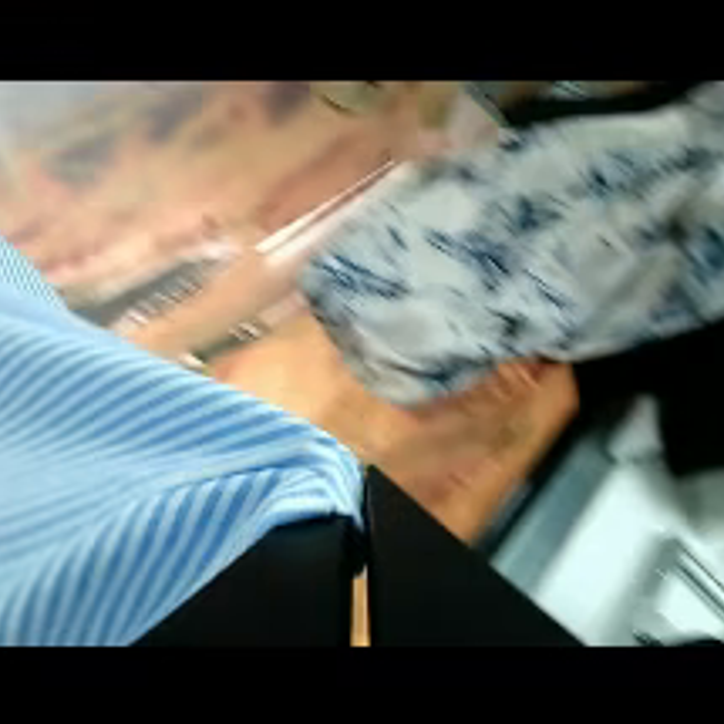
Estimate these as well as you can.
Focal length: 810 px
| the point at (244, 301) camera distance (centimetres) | 67.5 |
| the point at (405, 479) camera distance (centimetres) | 65.9 |
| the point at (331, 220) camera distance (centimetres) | 77.2 |
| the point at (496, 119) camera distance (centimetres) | 101.9 |
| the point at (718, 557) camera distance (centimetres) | 79.3 |
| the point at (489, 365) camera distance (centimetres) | 77.1 |
